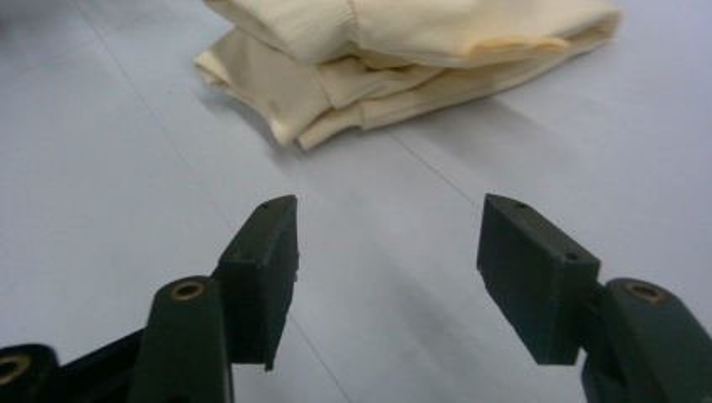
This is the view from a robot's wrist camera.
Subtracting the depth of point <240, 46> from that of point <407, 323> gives -6 centimeters.
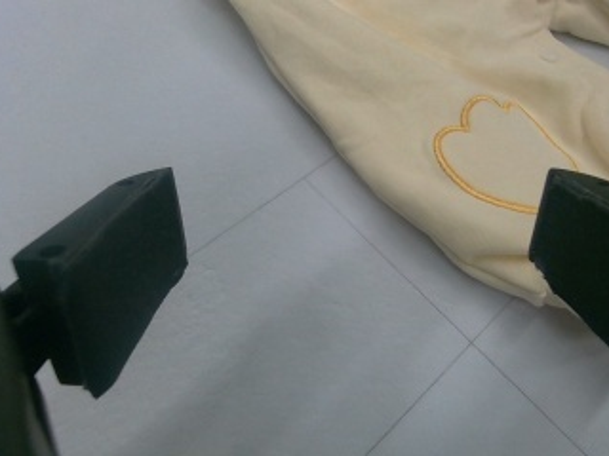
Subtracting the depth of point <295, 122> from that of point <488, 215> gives -5 centimeters.
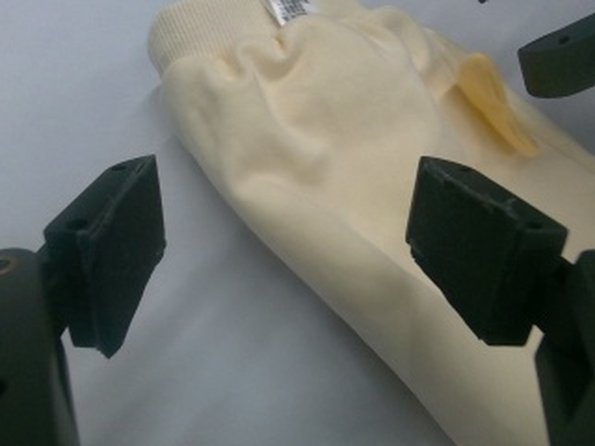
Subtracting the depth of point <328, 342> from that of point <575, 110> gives 9 centimeters.
